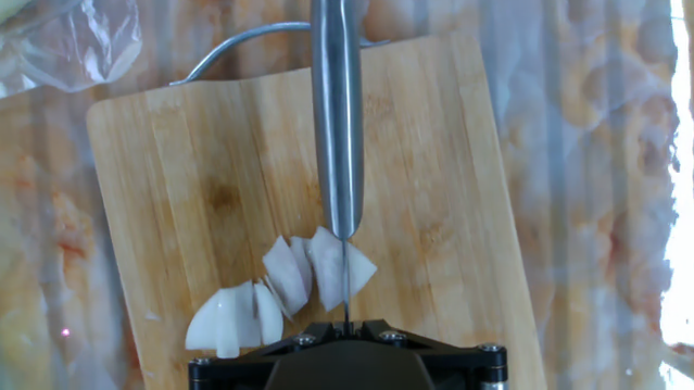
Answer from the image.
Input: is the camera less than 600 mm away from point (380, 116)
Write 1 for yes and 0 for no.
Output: 1
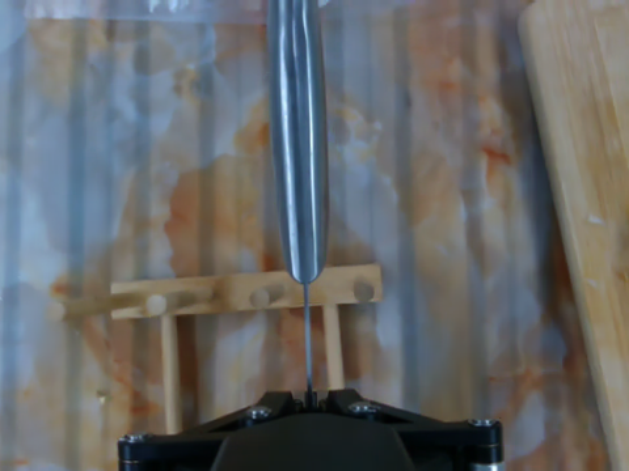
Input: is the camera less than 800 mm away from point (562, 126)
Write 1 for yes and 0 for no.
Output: 1
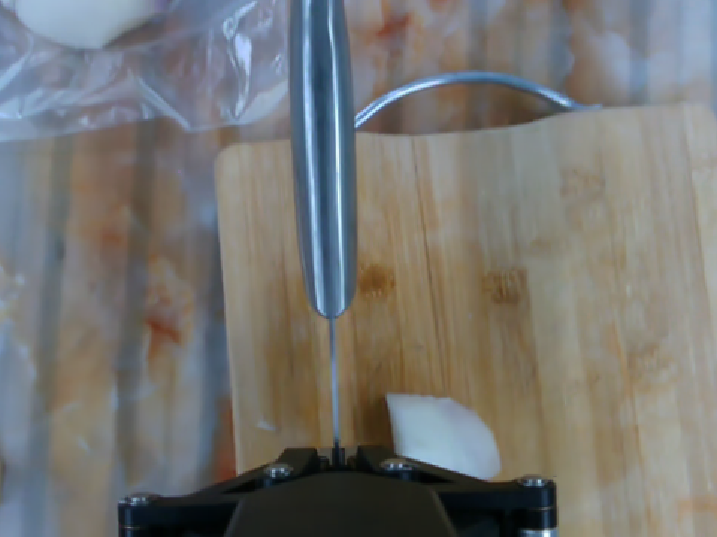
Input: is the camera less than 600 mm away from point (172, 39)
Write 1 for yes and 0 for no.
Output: 1
